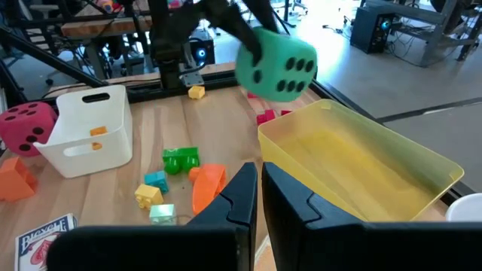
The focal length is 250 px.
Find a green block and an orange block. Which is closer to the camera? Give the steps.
Green block: at (181, 157), depth ~ 43.0 cm
Orange block: at (17, 179), depth ~ 38.0 cm
Compare the depths: 38.0 < 43.0
Closer: orange block
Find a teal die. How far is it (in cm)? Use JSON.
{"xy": [279, 78], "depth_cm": 29.4}
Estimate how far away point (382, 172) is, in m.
0.423
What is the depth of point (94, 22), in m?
1.415
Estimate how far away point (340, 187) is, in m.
0.403
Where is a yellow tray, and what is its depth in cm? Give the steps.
Position in the image: (379, 175)
Edges: (269, 121), (431, 202)
Size in the image = sqrt((431 - 269)**2 + (202 - 121)**2) = 181 px
True size ~ 28.0 cm
Depth = focal length * true size / size in the image = 250 * 28.0 / 181 = 38.7 cm
